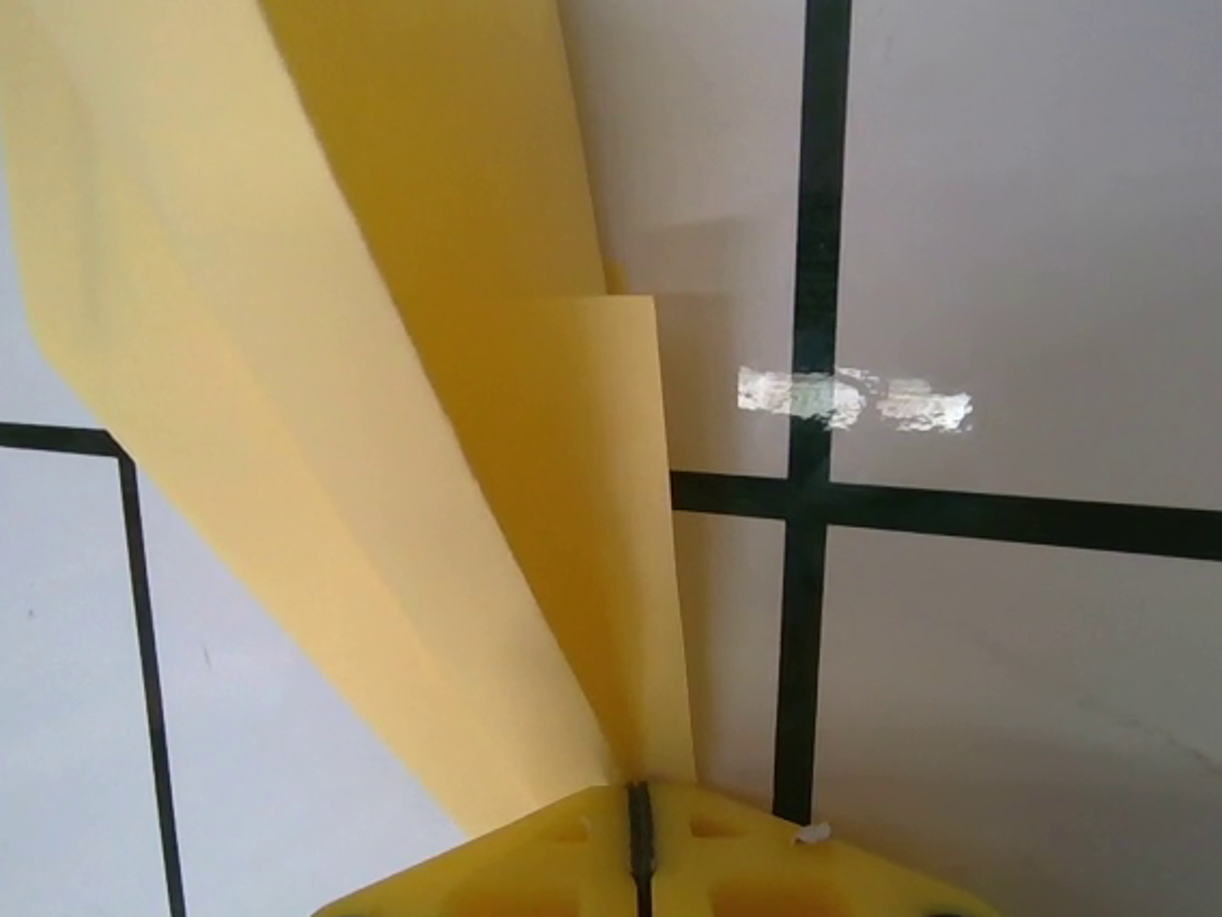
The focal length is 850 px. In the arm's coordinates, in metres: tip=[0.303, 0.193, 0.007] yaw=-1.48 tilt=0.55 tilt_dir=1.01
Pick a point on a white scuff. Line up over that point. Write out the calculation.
White scuff: pixel (908, 403)
Where the gripper would land: (649, 828)
Offset right in the image: about 0.026 m
Offset up in the image: about 0.047 m
Image right, in the arm's axes = (cos(yaw), sin(yaw)) = (cos(-1.48), sin(-1.48)) = (0.091, -0.996)
Image up, in the arm's axes = (-sin(yaw), cos(yaw)) = (0.996, 0.091)
Move = offset right * image right + offset up * image up = 0.026 * (0.091, -0.996) + 0.047 * (0.996, 0.091) = (0.049, -0.022) m
New position = tip + move = (0.303, 0.193) + (0.049, -0.022) = (0.352, 0.171) m
Length of the move = sqrt(0.049^2 + (-0.022)^2) = 0.054 m
Lined up before the move (within 0.02 m)? 0.054 >= 0.02, so no
